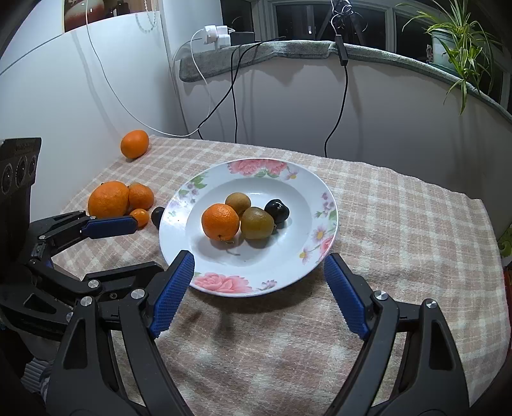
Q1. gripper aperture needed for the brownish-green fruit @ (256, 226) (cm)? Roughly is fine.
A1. About 3 cm.

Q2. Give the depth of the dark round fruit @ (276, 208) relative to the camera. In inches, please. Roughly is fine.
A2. The camera is 8 in from the dark round fruit @ (276, 208).

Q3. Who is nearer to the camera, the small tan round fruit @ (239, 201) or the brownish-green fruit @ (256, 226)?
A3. The brownish-green fruit is in front.

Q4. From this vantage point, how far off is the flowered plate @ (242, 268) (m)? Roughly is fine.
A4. The flowered plate @ (242, 268) sits about 0.17 m away.

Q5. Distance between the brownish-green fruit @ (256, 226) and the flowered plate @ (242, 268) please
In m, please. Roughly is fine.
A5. Roughly 0.04 m.

